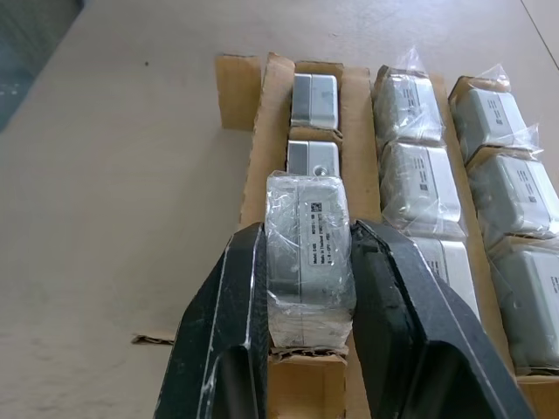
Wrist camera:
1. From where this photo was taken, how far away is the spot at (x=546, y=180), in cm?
Around 15.3 cm.
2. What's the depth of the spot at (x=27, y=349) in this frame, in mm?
That's 148 mm.
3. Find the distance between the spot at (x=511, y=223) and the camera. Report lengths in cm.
Approximately 14.2 cm.
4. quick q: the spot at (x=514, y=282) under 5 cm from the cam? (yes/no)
No
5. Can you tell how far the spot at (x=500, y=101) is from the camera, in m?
0.179 m from the camera.
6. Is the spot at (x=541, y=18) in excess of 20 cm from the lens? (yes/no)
Yes
